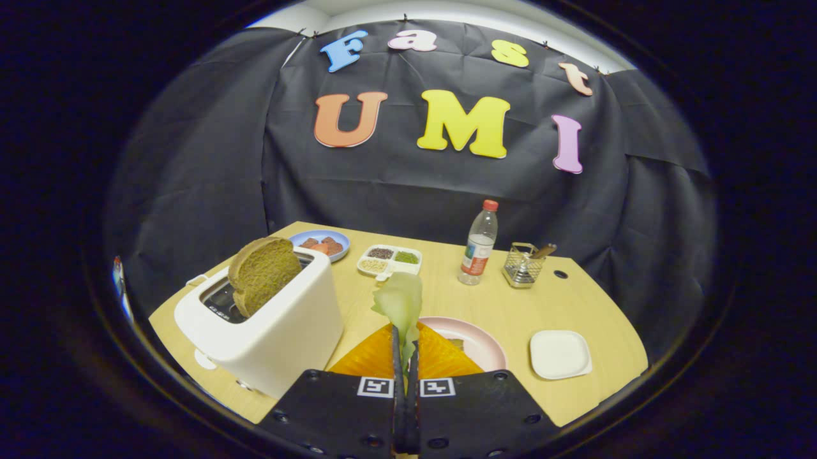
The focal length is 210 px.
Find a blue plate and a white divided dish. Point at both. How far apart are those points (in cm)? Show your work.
Blue plate: pixel (322, 243), depth ≈ 54.0 cm
White divided dish: pixel (389, 260), depth ≈ 53.1 cm
Offset in the image plane ≈ 20.0 cm
Depth offset = 54.0 - 53.1 = 0.9 cm
Total distance = √(offset in the image plane² + depth offset²) = √(20.0² + 0.9²) = 20.0 cm
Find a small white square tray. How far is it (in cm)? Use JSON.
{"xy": [560, 354], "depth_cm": 23.9}
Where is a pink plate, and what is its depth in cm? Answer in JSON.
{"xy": [475, 338], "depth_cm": 29.1}
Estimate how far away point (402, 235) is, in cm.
85.2
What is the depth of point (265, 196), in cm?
74.8
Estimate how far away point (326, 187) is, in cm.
77.9
